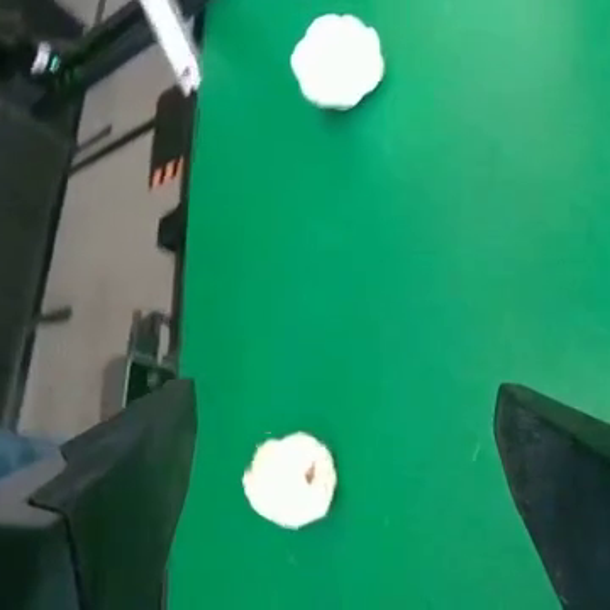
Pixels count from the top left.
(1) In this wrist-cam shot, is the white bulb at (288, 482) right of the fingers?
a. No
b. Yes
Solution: a. No
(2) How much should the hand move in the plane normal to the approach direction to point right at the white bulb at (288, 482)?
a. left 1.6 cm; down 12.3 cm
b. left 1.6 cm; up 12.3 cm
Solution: a. left 1.6 cm; down 12.3 cm
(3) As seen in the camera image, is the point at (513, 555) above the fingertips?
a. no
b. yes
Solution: a. no
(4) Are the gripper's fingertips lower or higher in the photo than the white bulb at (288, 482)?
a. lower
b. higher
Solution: b. higher
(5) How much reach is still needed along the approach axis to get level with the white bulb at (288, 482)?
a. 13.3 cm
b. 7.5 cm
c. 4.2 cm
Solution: a. 13.3 cm
